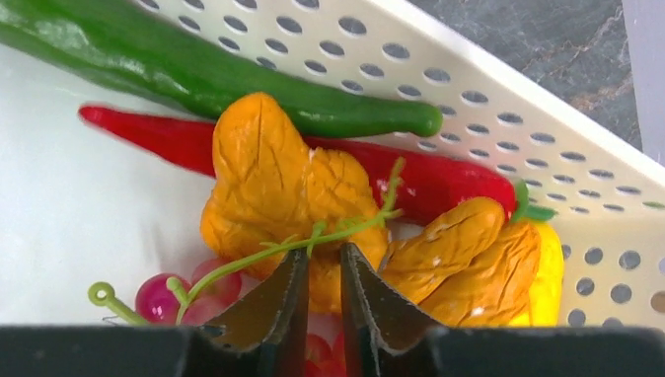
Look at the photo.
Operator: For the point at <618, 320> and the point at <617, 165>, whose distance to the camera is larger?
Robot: point at <618, 320>
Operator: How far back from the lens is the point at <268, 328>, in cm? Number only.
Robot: 7.6
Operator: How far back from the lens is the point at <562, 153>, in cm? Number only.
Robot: 14.9
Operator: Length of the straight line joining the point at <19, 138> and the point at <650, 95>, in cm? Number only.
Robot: 33.4
